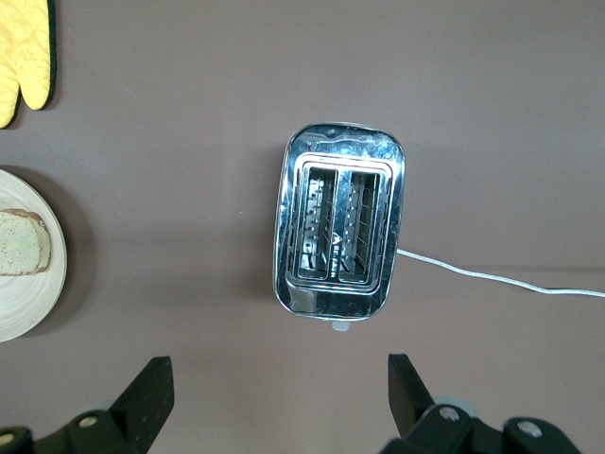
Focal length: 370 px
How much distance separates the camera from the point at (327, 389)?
0.666 m

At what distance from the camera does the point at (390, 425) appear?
0.677 m

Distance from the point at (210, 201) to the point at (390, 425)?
0.525 m

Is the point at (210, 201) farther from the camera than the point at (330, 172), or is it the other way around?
the point at (210, 201)

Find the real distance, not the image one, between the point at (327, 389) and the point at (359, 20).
0.640 m

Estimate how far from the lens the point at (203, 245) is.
0.632 m

